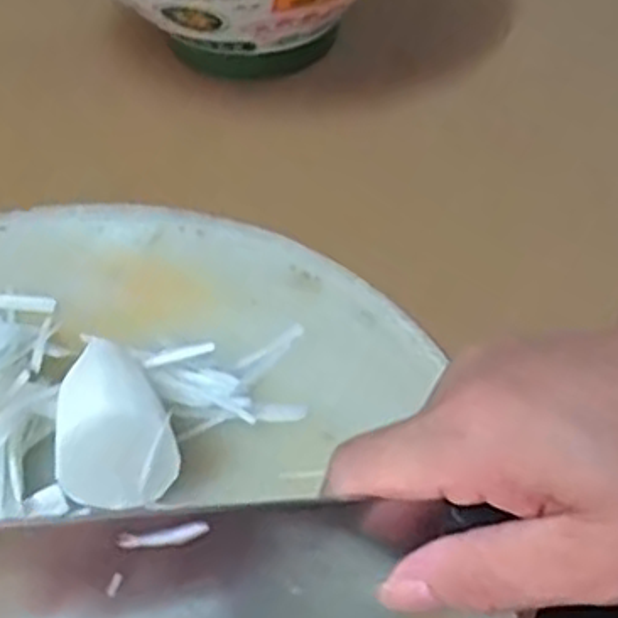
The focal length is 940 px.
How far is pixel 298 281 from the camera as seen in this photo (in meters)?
0.416

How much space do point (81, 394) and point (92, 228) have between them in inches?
5.80

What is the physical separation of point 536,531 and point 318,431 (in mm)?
149

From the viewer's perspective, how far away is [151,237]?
44.2cm

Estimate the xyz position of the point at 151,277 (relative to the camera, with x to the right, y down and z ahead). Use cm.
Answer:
(-7.1, -1.4, 42.8)

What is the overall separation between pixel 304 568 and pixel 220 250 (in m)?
0.183

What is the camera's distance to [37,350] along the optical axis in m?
0.371

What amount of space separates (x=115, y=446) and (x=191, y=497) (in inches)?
1.45

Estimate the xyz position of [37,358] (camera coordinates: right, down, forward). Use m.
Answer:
(-0.105, 0.020, 0.367)

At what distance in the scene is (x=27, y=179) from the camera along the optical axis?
0.603m

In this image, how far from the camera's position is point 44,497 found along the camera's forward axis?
0.329 meters

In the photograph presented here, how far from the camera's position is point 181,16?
0.477 meters

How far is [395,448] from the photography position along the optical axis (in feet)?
0.710

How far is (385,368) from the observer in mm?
379

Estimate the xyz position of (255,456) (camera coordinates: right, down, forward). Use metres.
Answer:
(-0.020, 0.055, 0.346)

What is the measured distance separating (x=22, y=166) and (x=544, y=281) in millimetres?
431

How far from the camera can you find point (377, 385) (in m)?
0.375

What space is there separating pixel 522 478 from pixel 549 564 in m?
0.022
